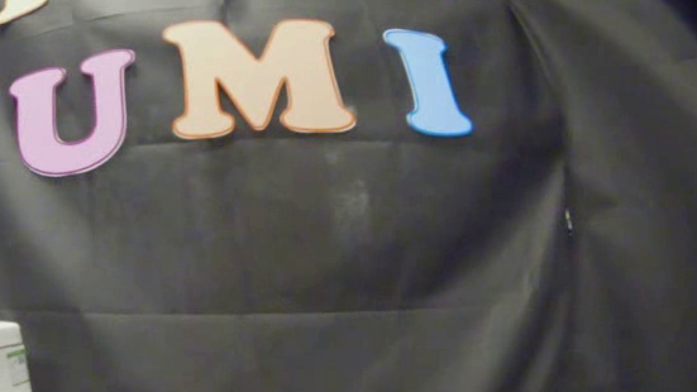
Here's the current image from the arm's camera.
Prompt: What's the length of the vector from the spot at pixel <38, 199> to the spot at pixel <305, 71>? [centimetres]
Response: I get 61.8 centimetres.

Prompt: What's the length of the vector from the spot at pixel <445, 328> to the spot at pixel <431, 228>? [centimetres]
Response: I get 23.1 centimetres.

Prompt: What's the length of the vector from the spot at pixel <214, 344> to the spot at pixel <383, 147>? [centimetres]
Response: I get 55.3 centimetres.

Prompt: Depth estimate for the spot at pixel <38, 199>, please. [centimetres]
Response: Close to 65.9 centimetres.

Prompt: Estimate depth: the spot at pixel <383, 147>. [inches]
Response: Estimated at 33.4 inches.

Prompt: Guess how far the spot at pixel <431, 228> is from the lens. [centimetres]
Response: It's about 84.7 centimetres away.

